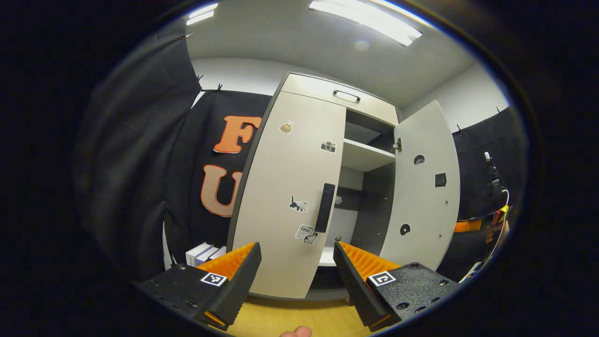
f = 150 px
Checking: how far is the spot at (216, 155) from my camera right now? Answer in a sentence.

The spot at (216, 155) appears at a camera distance of 823 millimeters.

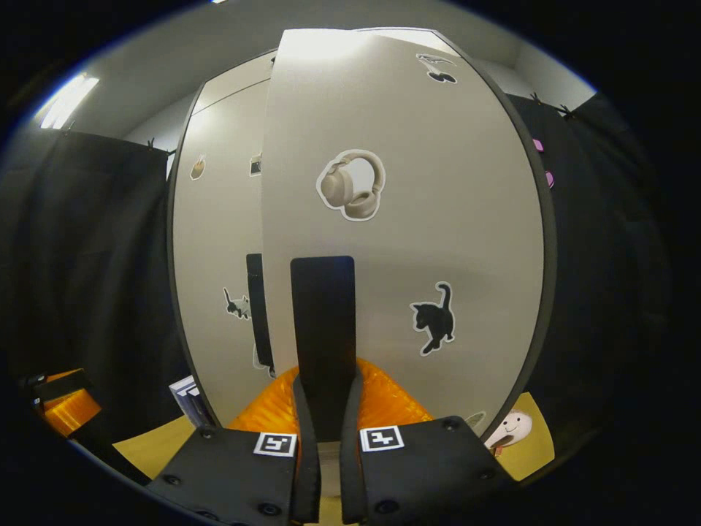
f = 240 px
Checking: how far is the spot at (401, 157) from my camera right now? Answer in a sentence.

The spot at (401, 157) appears at a camera distance of 138 millimeters.

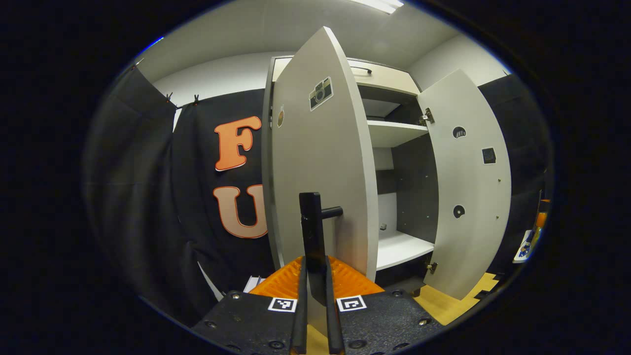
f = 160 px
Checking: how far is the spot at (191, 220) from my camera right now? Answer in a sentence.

The spot at (191, 220) appears at a camera distance of 576 millimeters.

